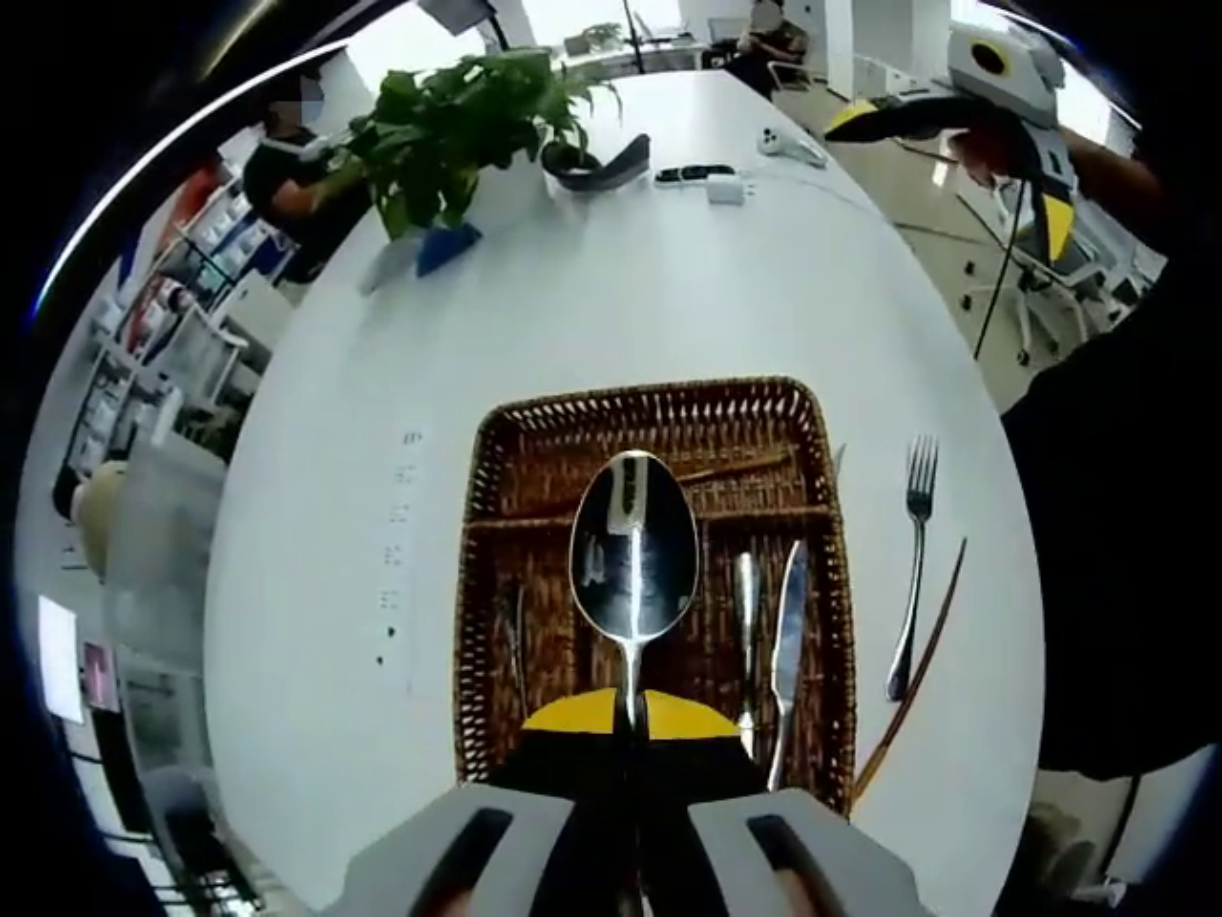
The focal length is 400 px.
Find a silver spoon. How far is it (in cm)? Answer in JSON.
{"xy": [634, 564], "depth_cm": 12.4}
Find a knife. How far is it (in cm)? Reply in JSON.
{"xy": [791, 619], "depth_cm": 25.0}
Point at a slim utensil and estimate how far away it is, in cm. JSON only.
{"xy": [745, 564], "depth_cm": 26.7}
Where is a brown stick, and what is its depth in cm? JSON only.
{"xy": [936, 635], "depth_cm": 22.8}
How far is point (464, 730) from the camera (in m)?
0.23
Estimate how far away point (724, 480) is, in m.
0.29
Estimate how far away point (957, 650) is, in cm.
21.9
